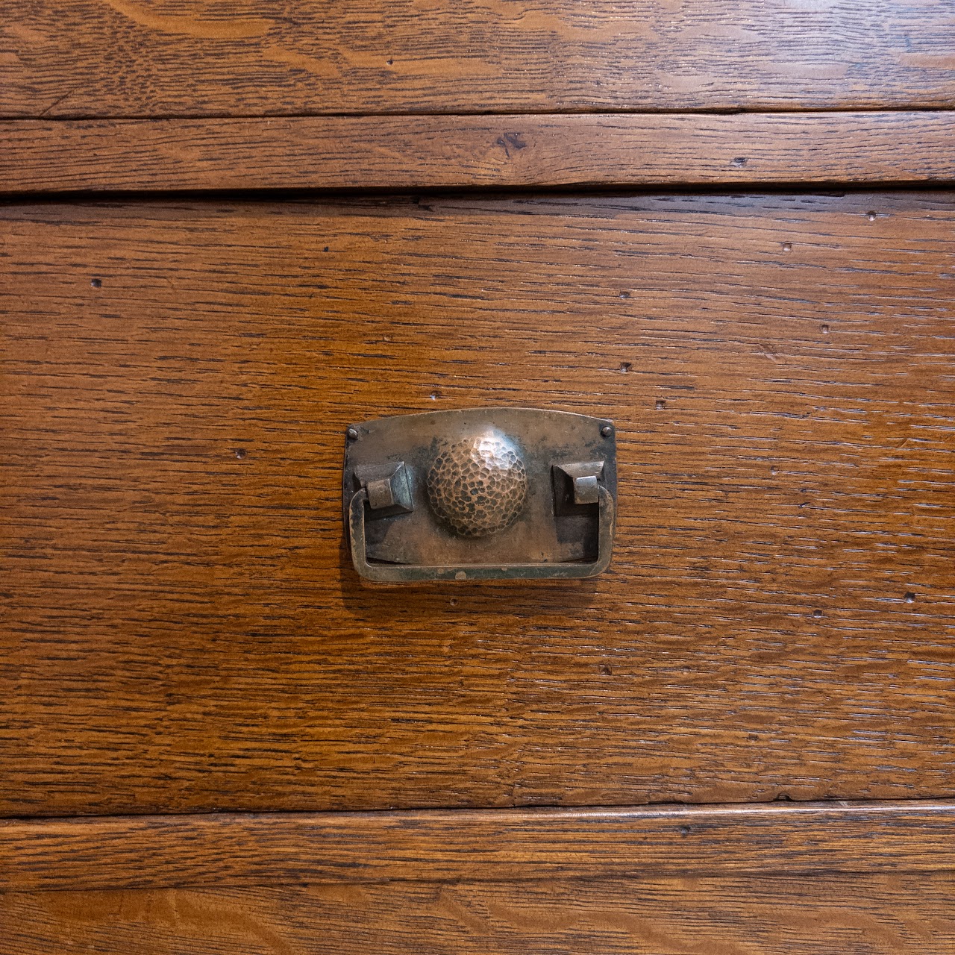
[request] I'd like the distance from the camera to the tarnished brass hardware. Answer in mm.
[reply] 350 mm
[request] Estimate depth: the point at (453, 503). Answer in mm.
[reply] 352 mm
[request] What depth does the camera see the point at (224, 184) at? Answer in mm.
[reply] 356 mm
[request] Estimate how far from the lens the point at (237, 215) is. Answer in mm.
[reply] 362 mm
[request] Could you check if the point at (274, 300) is closer to the camera than 500 mm?
[reply] yes
